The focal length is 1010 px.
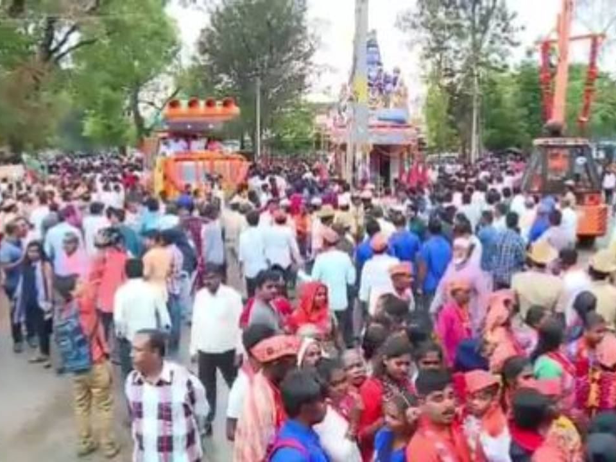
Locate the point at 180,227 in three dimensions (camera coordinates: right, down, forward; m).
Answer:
(-1.54, -0.04, 12.20)

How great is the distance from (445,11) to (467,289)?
149 feet

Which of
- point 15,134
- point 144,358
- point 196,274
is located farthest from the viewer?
point 15,134

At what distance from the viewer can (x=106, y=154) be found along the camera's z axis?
7033cm

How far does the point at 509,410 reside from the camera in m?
4.86

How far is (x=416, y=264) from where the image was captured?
10.7 m

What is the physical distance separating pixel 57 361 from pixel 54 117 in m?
25.3

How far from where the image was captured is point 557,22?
2333 cm

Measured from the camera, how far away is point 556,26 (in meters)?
24.4

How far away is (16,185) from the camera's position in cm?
2176

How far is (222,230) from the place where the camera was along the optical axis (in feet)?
44.7

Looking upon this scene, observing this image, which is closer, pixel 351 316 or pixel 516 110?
pixel 351 316

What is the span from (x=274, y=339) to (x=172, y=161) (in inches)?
699

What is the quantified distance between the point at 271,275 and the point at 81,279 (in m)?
2.28

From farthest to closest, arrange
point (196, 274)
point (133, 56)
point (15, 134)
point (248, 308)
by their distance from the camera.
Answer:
1. point (133, 56)
2. point (15, 134)
3. point (196, 274)
4. point (248, 308)

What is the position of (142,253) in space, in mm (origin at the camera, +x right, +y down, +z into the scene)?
(-1954, 261, 11908)

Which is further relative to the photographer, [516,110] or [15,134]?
[516,110]

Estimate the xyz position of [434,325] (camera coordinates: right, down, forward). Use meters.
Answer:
(0.93, 0.69, 7.40)

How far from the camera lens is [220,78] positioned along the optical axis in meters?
52.7

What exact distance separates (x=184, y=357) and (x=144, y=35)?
30.3 m

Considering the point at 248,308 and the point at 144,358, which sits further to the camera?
the point at 248,308

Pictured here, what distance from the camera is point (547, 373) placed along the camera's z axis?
5449 millimetres

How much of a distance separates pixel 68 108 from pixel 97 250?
28.5 metres
